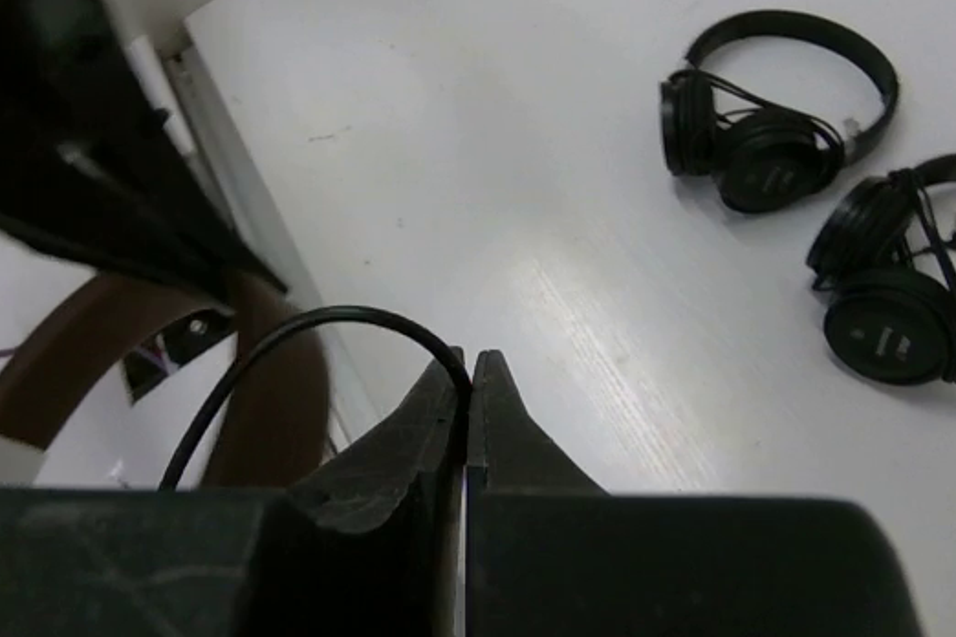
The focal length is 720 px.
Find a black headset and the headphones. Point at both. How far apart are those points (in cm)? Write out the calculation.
Black headset: pixel (905, 330), depth ~ 38.4 cm
Headphones: pixel (773, 156), depth ~ 44.4 cm
Offset across the image ~ 11.4 cm
Depth offset = 44.4 - 38.4 = 6.0 cm
Total distance = sqrt(offset across the image**2 + depth offset**2) = sqrt(11.4**2 + 6.0**2) = 12.9 cm
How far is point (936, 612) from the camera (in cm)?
36.9
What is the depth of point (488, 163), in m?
0.570
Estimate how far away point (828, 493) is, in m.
0.406
